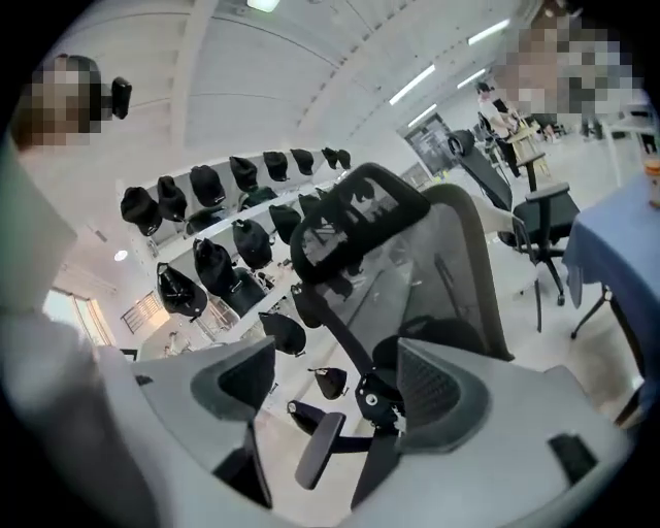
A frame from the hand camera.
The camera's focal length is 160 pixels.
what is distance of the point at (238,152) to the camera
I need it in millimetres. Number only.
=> 1645
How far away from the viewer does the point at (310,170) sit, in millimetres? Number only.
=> 1187
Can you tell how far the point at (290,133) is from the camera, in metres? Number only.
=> 2.125
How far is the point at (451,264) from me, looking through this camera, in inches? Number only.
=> 12.3
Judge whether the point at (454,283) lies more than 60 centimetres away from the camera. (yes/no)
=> No
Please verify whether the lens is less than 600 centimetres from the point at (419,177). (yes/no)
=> Yes
